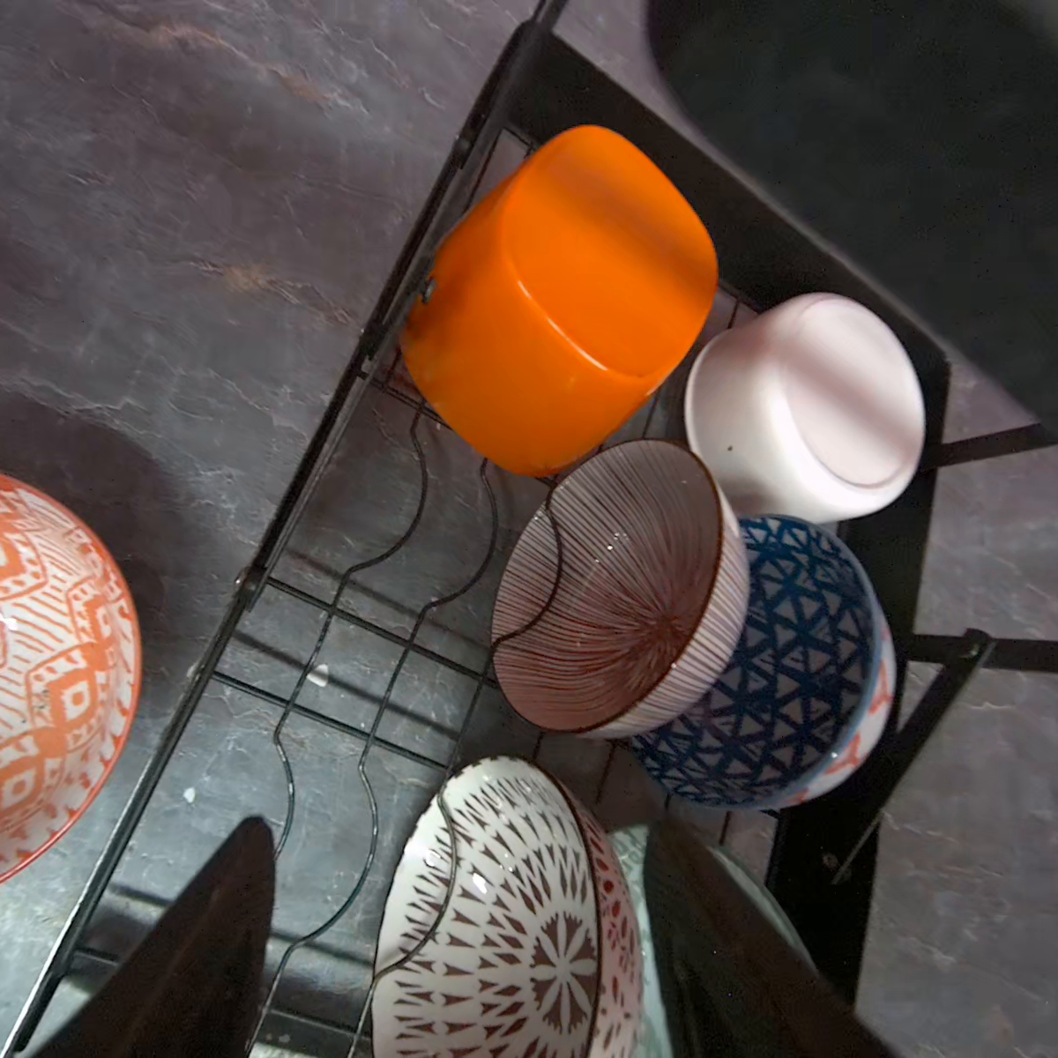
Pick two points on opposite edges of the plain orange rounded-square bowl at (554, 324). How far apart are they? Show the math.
True size ~ 8.7 cm
Edges: (468, 216), (654, 390)
Apparent size = sqrt((654 - 468)**2 + (390 - 216)**2) = 255 px
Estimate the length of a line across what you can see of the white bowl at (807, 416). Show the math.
True size ~ 9.7 cm
Edges: (758, 317), (856, 516)
Apparent size = sqrt((856 - 758)**2 + (516 - 317)**2) = 222 px
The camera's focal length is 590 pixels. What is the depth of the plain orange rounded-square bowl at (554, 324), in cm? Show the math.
Distance = focal length * true size / apparent size = 590 * 8.7 / 255 = 20.1 cm
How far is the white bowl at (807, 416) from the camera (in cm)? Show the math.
Distance = focal length * true size / apparent size = 590 * 9.7 / 222 = 25.8 cm
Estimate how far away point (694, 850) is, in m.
0.09
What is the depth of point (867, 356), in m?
0.28
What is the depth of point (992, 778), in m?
0.38
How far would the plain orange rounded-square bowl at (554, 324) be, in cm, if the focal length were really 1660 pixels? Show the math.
Distance = focal length * true size / apparent size = 1660 * 8.7 / 255 = 56.6 cm
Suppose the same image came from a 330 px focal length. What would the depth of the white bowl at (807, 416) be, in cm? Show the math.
Distance = focal length * true size / apparent size = 330 * 9.7 / 222 = 14.4 cm
